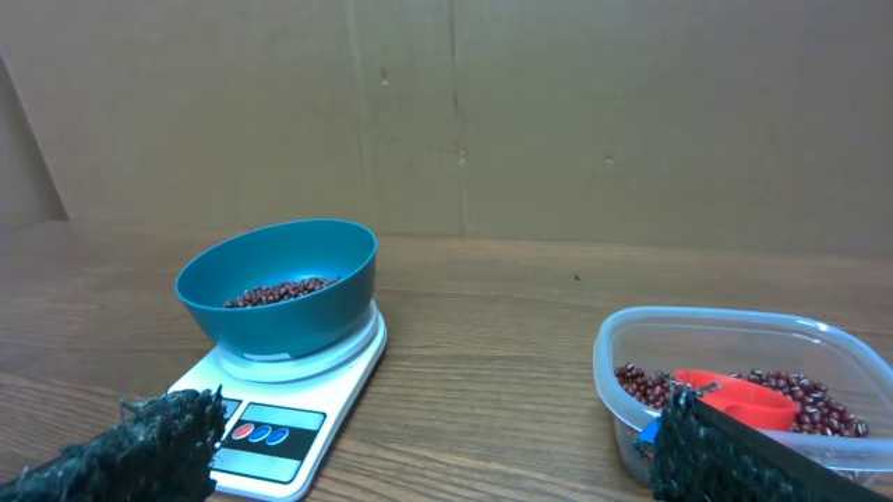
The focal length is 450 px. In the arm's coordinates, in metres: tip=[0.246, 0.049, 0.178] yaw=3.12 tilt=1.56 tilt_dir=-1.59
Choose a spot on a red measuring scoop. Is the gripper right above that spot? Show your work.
Red measuring scoop: pixel (755, 405)
Going straight down, the gripper lands: below the image
Gap right in the image: about 0.175 m
Gap up in the image: about 0.132 m
Image right, in the arm's axes = (cos(yaw), sin(yaw)) = (cos(3.12), sin(3.12)) = (-1.000, 0.022)
Image up, in the arm's axes = (-sin(yaw), cos(yaw)) = (-0.022, -1.000)
Move = gap right * image right + gap up * image up = 0.175 * (-1.000, 0.022) + 0.132 * (-0.022, -1.000) = (-0.178, -0.128) m
Goal = tip + move = (0.246, 0.049) + (-0.178, -0.128) = (0.068, -0.079) m
Length of the move = sqrt((-0.178)^2 + (-0.128)^2) = 0.219 m
Lined up (within 0.02 m)? 0.219 >= 0.02, so no
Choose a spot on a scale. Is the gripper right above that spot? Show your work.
Scale: pixel (289, 396)
Going straight down, the gripper lands: below the image
Gap right in the image: about -0.130 m
Gap up in the image: about 0.193 m
Image right, in the arm's axes = (cos(yaw), sin(yaw)) = (cos(3.12), sin(3.12)) = (-1.000, 0.022)
Image up, in the arm's axes = (-sin(yaw), cos(yaw)) = (-0.022, -1.000)
Move = gap right * image right + gap up * image up = -0.130 * (-1.000, 0.022) + 0.193 * (-0.022, -1.000) = (0.126, -0.196) m
Goal = tip + move = (0.246, 0.049) + (0.126, -0.196) = (0.372, -0.147) m
Length of the move = sqrt(0.126^2 + (-0.196)^2) = 0.233 m
Lined up (within 0.02 m)? 0.233 >= 0.02, so no
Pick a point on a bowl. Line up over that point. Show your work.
Bowl: pixel (309, 248)
Going straight down, the gripper lands: below the image
Gap right in the image: about -0.148 m
Gap up in the image: about 0.348 m
Image right, in the arm's axes = (cos(yaw), sin(yaw)) = (cos(3.12), sin(3.12)) = (-1.000, 0.022)
Image up, in the arm's axes = (-sin(yaw), cos(yaw)) = (-0.022, -1.000)
Move = gap right * image right + gap up * image up = -0.148 * (-1.000, 0.022) + 0.348 * (-0.022, -1.000) = (0.140, -0.351) m
Goal = tip + move = (0.246, 0.049) + (0.140, -0.351) = (0.386, -0.302) m
Length of the move = sqrt(0.140^2 + (-0.351)^2) = 0.378 m
Lined up before the move (within 0.02 m)? 0.378 >= 0.02, so no
